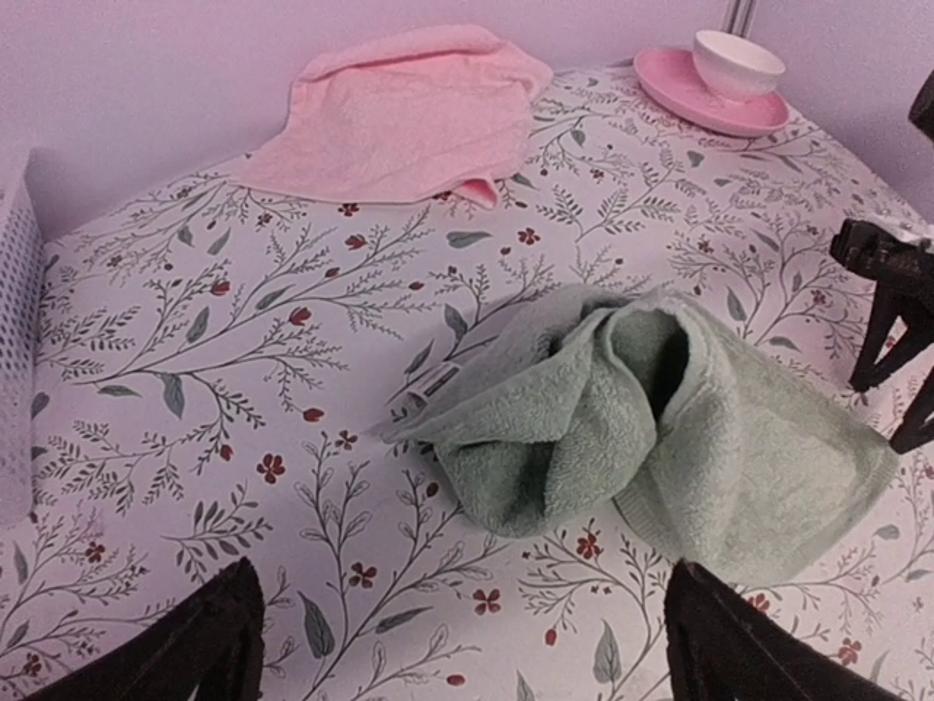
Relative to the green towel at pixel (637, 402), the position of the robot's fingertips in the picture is lower.
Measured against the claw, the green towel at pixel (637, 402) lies right.
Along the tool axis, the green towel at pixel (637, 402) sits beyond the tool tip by 8.9 cm.
